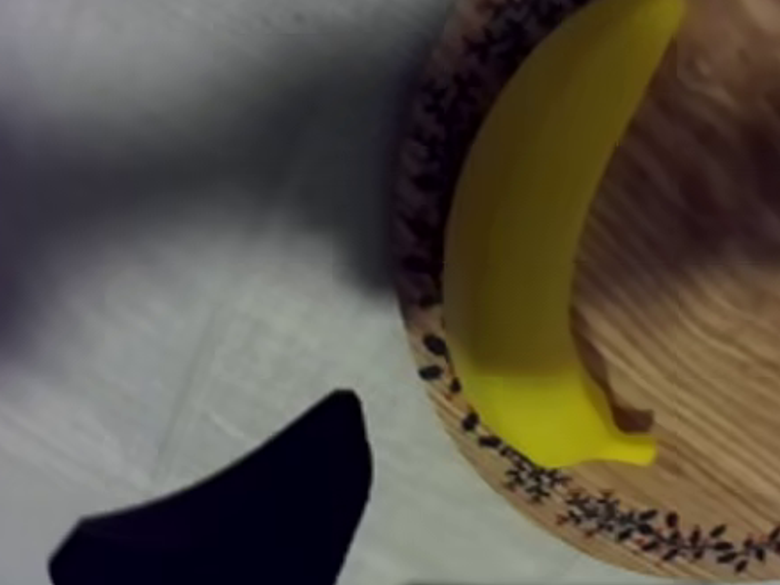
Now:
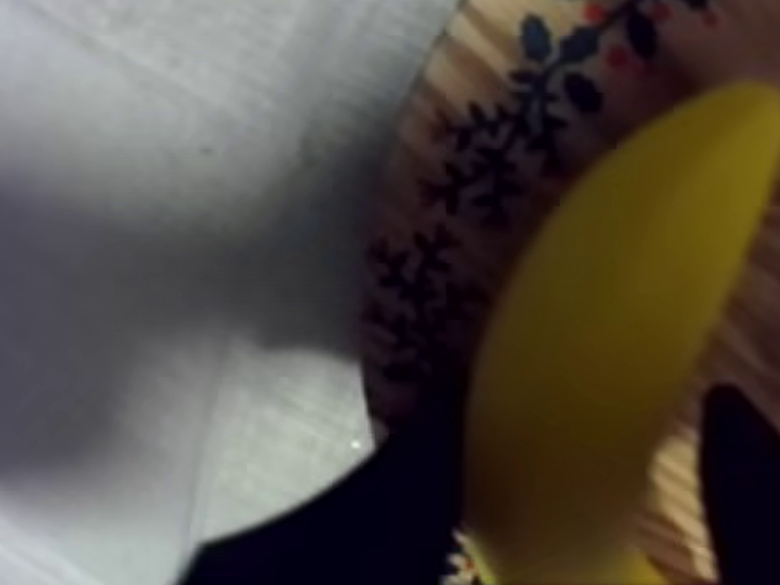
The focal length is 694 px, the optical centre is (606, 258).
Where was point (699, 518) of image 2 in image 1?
[632, 339]
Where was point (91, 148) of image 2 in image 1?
[200, 8]
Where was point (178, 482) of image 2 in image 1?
[202, 309]
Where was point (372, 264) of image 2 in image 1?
[421, 95]
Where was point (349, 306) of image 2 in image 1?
[387, 139]
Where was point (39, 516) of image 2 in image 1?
[47, 365]
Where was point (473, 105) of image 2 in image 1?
out of view
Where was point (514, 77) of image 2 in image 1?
out of view
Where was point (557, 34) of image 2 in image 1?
out of view
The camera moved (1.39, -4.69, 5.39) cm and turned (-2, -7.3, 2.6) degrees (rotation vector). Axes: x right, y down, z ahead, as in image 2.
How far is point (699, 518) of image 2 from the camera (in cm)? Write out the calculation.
Same point in image 1: (632, 339)
Lens distortion: too large to triangulate
Depth by eye ≈ 16.0 cm
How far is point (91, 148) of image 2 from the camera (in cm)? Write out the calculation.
Same point in image 1: (200, 8)
Lens distortion: too large to triangulate
Depth by eye ≈ 11.5 cm
